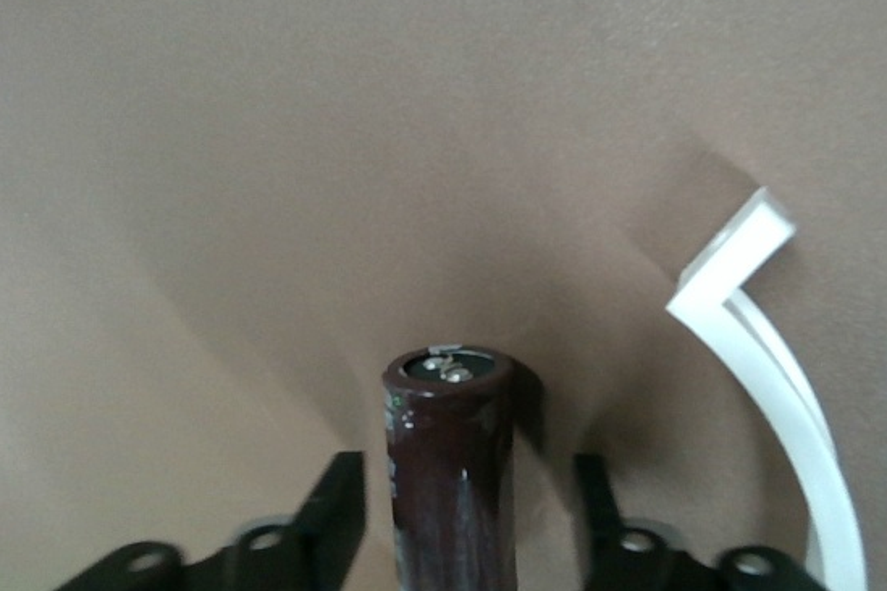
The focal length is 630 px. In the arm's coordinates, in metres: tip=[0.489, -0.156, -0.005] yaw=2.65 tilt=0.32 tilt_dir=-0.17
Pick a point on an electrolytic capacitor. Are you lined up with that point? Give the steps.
Electrolytic capacitor: pixel (453, 507)
Spot straight below the gripper: (466, 506)
Gap right in the picture ≈ 0.009 m (measured in the arm's xy plane; from this camera angle, the point appears left of the landing spot)
Gap up in the picture ≈ 0.019 m
Picture right, in the arm's axes = (cos(yaw), sin(yaw)) = (cos(2.65), sin(2.65)) = (-0.882, 0.472)
Picture up, in the arm's axes = (-sin(yaw), cos(yaw)) = (-0.472, -0.882)
Move = gap right × picture right + gap up × picture up = 0.009 × (-0.882, 0.472) + 0.019 × (-0.472, -0.882) = (-0.017, -0.013) m
New position = tip + move = (0.489, -0.156) + (-0.017, -0.013) = (0.472, -0.169) m
Distance to move = √((-0.017)² + (-0.013)²) = 0.021 m
Lined up (within 0.02 m)? 0.021 ≥ 0.02, so no
